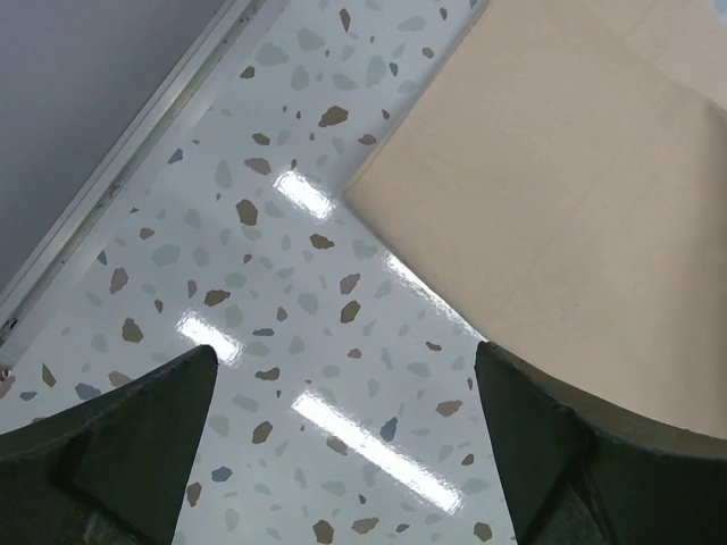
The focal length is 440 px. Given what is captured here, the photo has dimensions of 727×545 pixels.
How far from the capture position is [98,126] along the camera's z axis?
32.6 centimetres

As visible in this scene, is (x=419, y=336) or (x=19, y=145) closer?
(x=19, y=145)

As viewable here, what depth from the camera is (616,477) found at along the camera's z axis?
67mm

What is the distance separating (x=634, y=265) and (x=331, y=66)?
30.5cm

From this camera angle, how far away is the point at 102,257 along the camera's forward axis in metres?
0.334

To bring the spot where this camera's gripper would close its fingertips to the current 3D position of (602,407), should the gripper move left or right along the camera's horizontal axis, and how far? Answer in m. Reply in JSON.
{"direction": "right", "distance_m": 0.056}

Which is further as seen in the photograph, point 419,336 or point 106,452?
point 419,336

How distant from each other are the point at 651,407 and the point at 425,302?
0.224m

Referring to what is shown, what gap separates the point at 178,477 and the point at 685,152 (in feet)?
1.489

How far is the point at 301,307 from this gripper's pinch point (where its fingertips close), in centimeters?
21.0

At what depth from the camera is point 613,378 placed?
0.382 m

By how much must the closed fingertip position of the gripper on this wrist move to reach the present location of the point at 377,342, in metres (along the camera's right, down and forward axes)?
(0.014, 0.029, 0.212)

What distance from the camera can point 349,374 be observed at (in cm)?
35.8

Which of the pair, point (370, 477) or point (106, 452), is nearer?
point (106, 452)

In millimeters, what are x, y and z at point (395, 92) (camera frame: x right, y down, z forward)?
(20, -148, 357)

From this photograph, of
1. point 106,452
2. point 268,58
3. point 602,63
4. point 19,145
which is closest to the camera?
point 106,452

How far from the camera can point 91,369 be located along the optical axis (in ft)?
1.100

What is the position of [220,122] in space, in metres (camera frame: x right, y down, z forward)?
(-0.116, -0.120, 0.342)

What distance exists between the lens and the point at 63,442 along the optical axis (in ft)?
0.244

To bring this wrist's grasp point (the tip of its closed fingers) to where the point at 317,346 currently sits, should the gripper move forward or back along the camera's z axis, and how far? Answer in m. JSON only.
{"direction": "forward", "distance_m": 0.206}

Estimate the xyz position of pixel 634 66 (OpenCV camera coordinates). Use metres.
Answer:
(0.228, -0.181, 0.378)

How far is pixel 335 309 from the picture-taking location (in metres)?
0.355

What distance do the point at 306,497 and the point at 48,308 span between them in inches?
9.82

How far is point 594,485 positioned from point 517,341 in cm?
31.2

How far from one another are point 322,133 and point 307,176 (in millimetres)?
36

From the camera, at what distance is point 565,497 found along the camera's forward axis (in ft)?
0.278

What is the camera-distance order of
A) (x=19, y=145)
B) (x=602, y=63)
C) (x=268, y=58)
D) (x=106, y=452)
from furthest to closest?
(x=602, y=63) → (x=268, y=58) → (x=19, y=145) → (x=106, y=452)
